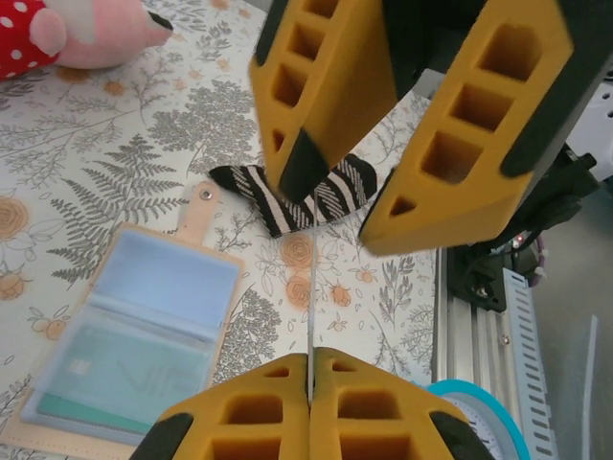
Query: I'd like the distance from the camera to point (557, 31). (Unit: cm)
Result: It's about 7.0 cm away.
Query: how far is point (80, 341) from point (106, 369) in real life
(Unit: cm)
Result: Approximately 2.5 cm.
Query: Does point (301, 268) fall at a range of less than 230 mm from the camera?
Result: No.
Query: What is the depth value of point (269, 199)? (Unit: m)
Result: Depth: 0.349 m.
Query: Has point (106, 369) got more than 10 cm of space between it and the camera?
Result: Yes.
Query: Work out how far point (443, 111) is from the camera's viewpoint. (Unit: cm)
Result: Looks like 8.1 cm.
